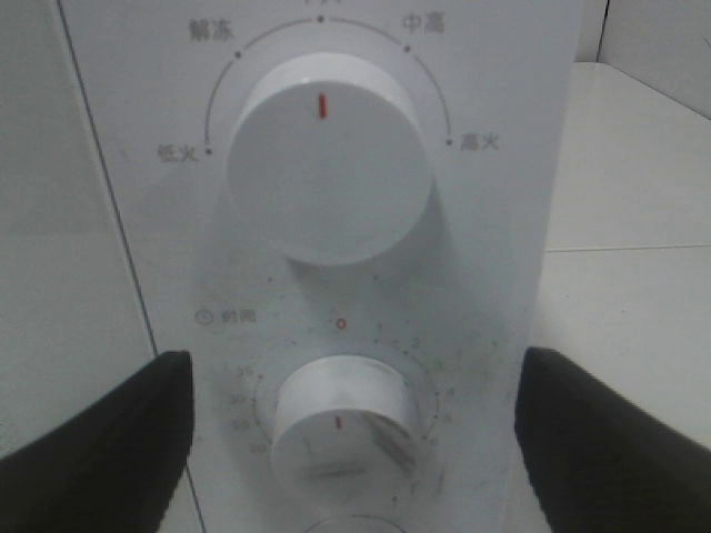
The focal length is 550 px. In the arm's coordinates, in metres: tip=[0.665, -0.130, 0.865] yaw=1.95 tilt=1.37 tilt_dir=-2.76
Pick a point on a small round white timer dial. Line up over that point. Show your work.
Small round white timer dial: at (343, 428)
Going straight down, the gripper lands at: (356, 389)
Gap right in the picture ≈ -0.003 m
Gap up in the picture ≈ 0.001 m
Picture right, in the arm's axes = (cos(yaw), sin(yaw)) = (cos(1.95), sin(1.95)) = (-0.370, 0.929)
Picture up, in the arm's axes = (-sin(yaw), cos(yaw)) = (-0.929, -0.370)
Move = gap right × picture right + gap up × picture up = -0.003 × (-0.370, 0.929) + 0.001 × (-0.929, -0.370) = (0.000, -0.003) m
Target = tip + move = (0.665, -0.130) + (0.000, -0.003) = (0.665, -0.133) m
Distance to move = √(0.000² + (-0.003)²) = 0.003 m
Already lined up (within 0.02 m)? 0.003 < 0.02, so yes
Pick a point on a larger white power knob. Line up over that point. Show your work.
Larger white power knob: at (327, 161)
Going straight down, the gripper lands at: (356, 389)
Gap right in the picture ≈ -0.005 m
Gap up in the picture ≈ 0.004 m
Picture right, in the arm's axes = (cos(yaw), sin(yaw)) = (cos(1.95), sin(1.95)) = (-0.370, 0.929)
Picture up, in the arm's axes = (-sin(yaw), cos(yaw)) = (-0.929, -0.370)
Move = gap right × picture right + gap up × picture up = -0.005 × (-0.370, 0.929) + 0.004 × (-0.929, -0.370) = (-0.002, -0.006) m
Target = tip + move = (0.665, -0.130) + (-0.002, -0.006) = (0.663, -0.136) m
Distance to move = √((-0.002)² + (-0.006)²) = 0.006 m
Already lined up (within 0.02 m)? 0.006 < 0.02, so yes
